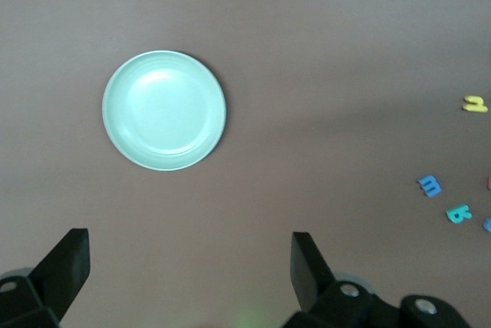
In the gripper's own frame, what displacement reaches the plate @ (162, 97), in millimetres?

Move 73 millimetres left, 61 millimetres up and 418 millimetres forward.

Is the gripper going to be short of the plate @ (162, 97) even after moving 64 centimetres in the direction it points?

No.

